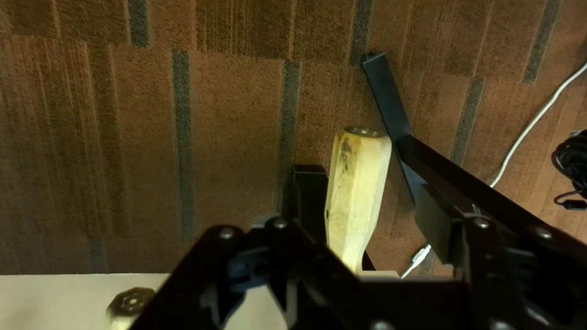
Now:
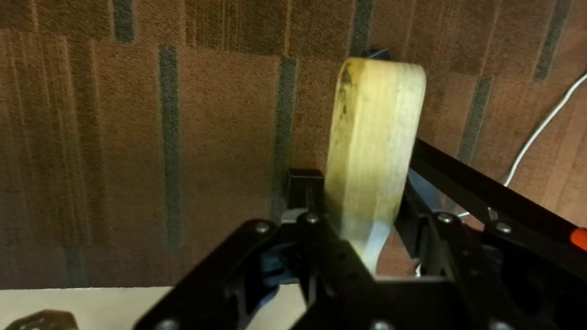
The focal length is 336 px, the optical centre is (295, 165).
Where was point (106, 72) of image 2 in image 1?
[124, 75]
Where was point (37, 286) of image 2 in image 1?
[62, 271]
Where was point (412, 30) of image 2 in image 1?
[408, 35]
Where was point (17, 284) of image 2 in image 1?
[44, 270]
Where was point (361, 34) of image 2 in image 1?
[360, 38]
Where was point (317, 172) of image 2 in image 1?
[319, 168]
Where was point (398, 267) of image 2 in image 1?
[395, 256]
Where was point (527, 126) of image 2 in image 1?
[517, 124]
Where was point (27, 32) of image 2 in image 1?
[50, 38]
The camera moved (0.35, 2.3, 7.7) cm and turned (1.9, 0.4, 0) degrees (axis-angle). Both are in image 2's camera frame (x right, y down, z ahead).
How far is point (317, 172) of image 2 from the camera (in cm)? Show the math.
Match in image 1: (319, 168)
Lens distortion: small
With the camera's turn undone = (319, 168) rotated by (-1.9, -0.4, 0) degrees = (317, 179)
Shift in y = 179 - 172 = 7 px, too small to triangulate
Estimated depth ≈ 104.7 cm
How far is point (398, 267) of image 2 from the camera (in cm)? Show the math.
Match in image 1: (395, 256)
Lens distortion: small
With the camera's turn undone = (395, 256) rotated by (-1.9, -0.4, 0) degrees = (393, 268)
Shift in x = 393 - 398 = -5 px, too small to triangulate
Estimated depth ≈ 124.5 cm
